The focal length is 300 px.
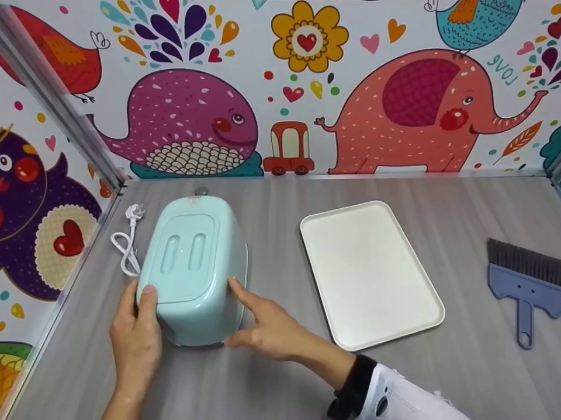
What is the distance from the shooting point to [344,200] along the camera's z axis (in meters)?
0.75

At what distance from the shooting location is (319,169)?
0.83 metres

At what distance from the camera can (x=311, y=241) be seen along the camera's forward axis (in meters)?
0.67

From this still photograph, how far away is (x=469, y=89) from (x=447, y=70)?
0.07m

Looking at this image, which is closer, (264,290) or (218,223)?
(218,223)

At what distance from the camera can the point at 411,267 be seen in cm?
59.9

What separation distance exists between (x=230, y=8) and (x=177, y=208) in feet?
1.19

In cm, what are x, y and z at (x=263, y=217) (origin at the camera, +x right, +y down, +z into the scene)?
(-3.8, 1.8, 73.6)

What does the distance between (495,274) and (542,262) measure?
110 millimetres

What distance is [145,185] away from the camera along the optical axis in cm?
84.0

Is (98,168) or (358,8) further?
(98,168)

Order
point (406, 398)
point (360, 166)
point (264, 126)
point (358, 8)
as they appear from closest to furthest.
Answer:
1. point (406, 398)
2. point (358, 8)
3. point (264, 126)
4. point (360, 166)

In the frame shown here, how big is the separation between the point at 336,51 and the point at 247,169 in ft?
1.27

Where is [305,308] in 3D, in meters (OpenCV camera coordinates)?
(0.049, 0.190, 0.589)

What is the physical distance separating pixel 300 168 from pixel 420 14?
43.8cm

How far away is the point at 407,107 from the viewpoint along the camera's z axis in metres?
0.66

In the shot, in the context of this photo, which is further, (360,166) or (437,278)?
(360,166)

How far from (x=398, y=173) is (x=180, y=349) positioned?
652mm

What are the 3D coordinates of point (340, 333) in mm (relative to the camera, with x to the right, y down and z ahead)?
(108, 222, 544)

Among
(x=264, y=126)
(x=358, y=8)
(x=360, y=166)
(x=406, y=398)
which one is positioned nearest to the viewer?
(x=406, y=398)

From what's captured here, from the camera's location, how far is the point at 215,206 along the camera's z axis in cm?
55.2

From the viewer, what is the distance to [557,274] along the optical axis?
0.56 m

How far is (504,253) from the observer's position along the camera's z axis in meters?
0.61
